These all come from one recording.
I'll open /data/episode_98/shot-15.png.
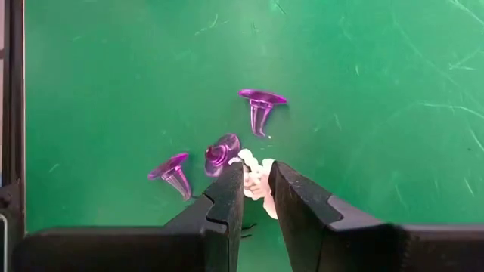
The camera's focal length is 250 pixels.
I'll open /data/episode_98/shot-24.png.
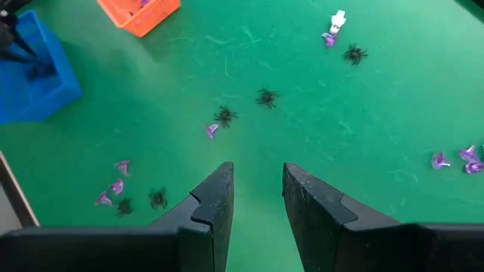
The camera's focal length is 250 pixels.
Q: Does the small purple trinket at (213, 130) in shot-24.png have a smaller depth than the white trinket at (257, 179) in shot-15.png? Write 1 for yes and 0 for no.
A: 0
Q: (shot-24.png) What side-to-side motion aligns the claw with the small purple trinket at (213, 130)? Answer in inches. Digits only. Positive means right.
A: -2
